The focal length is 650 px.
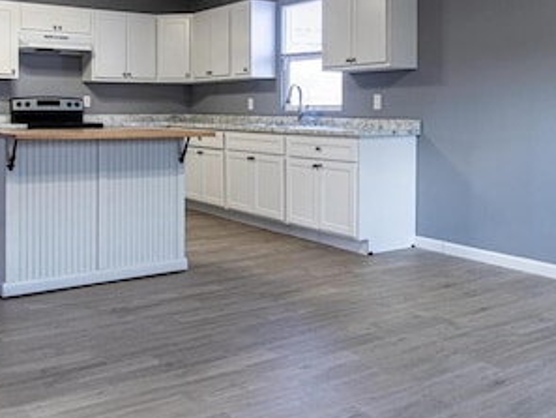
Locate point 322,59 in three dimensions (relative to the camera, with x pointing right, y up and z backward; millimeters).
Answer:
(384, 1302, -5553)

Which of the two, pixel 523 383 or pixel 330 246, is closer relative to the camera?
pixel 523 383

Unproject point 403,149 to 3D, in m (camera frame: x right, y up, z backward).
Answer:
(0.99, 0.49, -5.20)

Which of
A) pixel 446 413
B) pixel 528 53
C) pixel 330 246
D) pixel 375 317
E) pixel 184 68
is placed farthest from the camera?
pixel 184 68

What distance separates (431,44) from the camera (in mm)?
5061

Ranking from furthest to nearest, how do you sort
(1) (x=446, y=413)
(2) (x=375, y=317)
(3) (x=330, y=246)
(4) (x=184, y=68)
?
(4) (x=184, y=68) > (3) (x=330, y=246) > (2) (x=375, y=317) > (1) (x=446, y=413)

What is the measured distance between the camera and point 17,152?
145 inches

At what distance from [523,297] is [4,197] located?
122 inches

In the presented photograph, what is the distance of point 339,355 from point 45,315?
1581mm

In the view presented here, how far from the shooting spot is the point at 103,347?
3.05 meters

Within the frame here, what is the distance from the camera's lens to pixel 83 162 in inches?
154

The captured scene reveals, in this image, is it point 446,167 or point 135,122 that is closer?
point 446,167

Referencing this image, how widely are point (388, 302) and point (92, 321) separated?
1644mm

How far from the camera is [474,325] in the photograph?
345 centimetres

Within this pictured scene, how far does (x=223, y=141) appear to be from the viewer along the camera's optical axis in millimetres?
6451

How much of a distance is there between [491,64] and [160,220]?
259 centimetres

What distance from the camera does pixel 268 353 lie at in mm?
3027

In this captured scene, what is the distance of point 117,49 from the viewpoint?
7119 millimetres

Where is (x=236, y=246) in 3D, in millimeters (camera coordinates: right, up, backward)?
(-342, -293, -5312)

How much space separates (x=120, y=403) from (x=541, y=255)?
3131 mm

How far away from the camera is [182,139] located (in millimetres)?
4258

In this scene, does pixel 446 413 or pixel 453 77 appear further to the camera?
pixel 453 77

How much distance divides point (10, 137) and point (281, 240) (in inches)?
104
